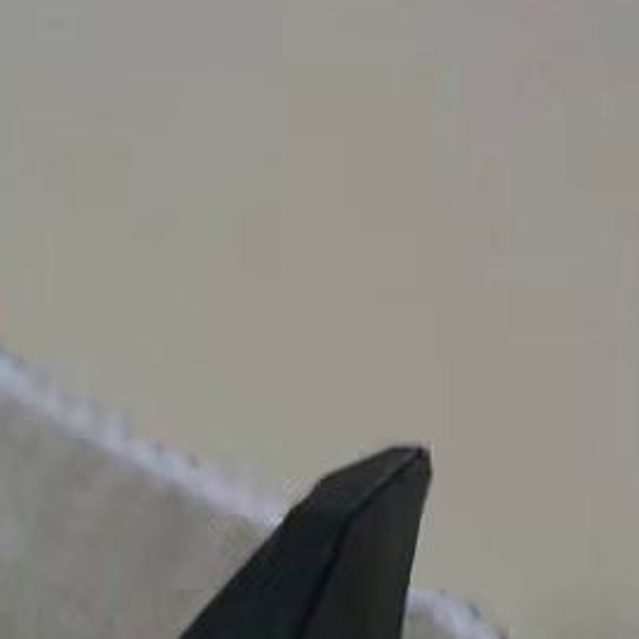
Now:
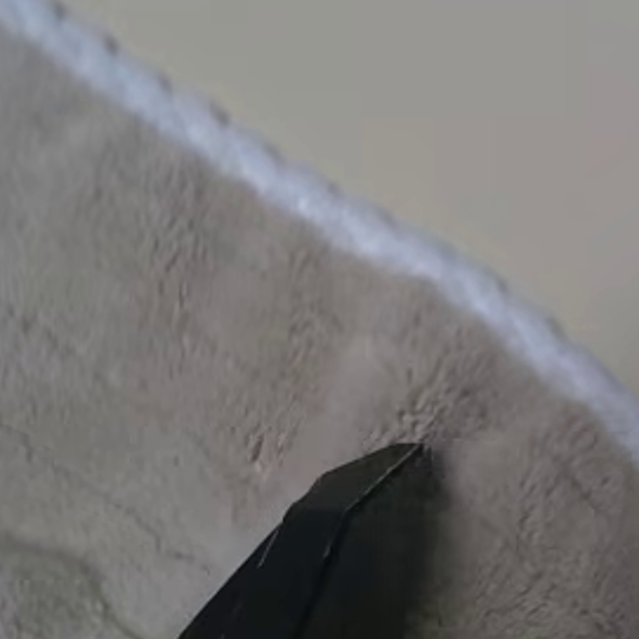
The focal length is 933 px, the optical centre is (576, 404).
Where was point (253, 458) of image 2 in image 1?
out of view
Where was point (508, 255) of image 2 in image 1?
hidden
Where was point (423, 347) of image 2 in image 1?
hidden
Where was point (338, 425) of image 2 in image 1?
hidden
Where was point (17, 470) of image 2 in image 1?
out of view
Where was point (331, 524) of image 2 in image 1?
on the gripper
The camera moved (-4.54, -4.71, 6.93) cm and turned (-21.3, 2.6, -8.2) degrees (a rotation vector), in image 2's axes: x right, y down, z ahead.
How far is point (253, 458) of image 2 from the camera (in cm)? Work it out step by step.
Same point in image 1: out of view, so can't triangulate
Depth by eye ≈ 13.9 cm
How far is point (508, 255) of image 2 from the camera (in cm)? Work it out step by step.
Same point in image 1: hidden, so can't triangulate
Depth by eye ≈ 15.3 cm
